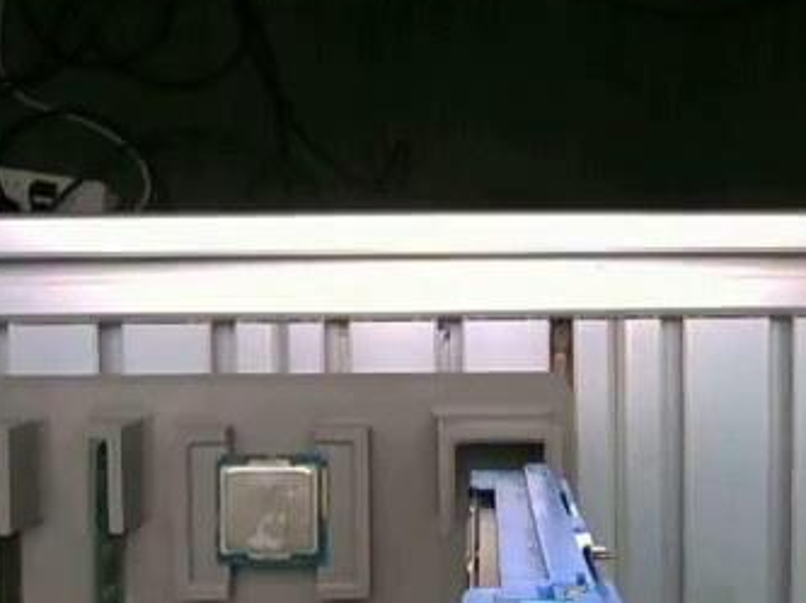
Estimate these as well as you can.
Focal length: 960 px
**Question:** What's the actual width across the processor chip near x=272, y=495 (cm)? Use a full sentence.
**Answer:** The physical width of the processor chip near x=272, y=495 comes out to 3.5cm.

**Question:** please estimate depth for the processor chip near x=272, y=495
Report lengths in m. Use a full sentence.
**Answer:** The range from the camera to the processor chip near x=272, y=495 is 0.319m.

